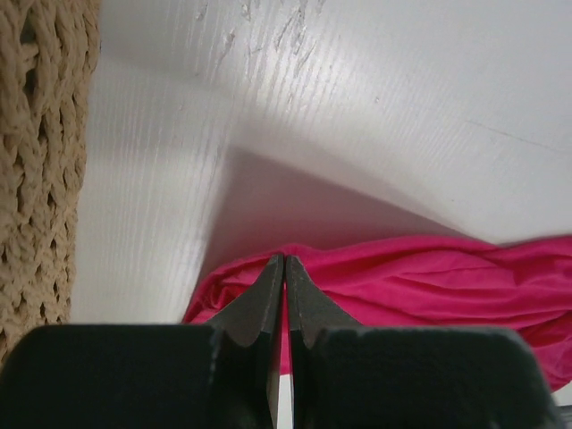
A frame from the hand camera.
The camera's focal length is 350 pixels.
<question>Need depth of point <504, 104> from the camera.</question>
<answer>Approximately 8.6 in.</answer>
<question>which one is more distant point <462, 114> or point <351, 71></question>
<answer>point <462, 114></answer>
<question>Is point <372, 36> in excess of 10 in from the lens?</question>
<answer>nope</answer>
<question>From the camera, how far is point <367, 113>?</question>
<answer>Roughly 8.0 in from the viewpoint.</answer>
